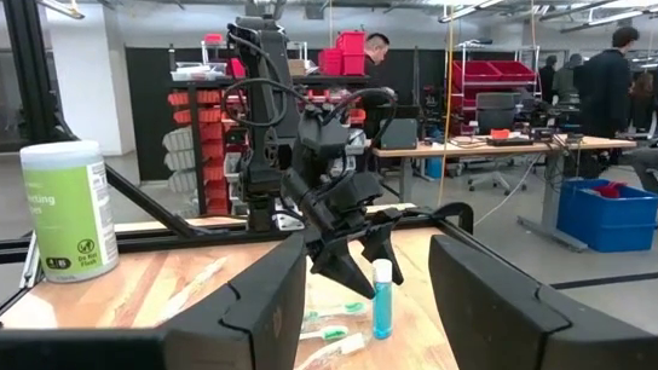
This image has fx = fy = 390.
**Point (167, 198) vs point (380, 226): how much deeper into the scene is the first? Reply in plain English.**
Point (167, 198) is more remote from the camera than point (380, 226) by 3.08 m.

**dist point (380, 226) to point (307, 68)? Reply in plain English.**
Point (380, 226) and point (307, 68) are 1.93 m apart.

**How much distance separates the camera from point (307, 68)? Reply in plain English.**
Point (307, 68) is at a depth of 2.29 m.

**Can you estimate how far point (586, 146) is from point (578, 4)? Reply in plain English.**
The vector from point (578, 4) to point (586, 146) has a length of 3.84 m.

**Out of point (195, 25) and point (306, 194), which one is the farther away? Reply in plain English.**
Ranking point (195, 25) and point (306, 194) by depth, the farther comes out as point (195, 25).

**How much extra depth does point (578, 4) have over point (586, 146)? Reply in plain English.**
Seen from the camera, point (578, 4) lies further off than point (586, 146) by about 2.67 m.

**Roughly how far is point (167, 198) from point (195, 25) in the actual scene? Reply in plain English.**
The segment joining point (167, 198) and point (195, 25) has a length of 2.64 m.

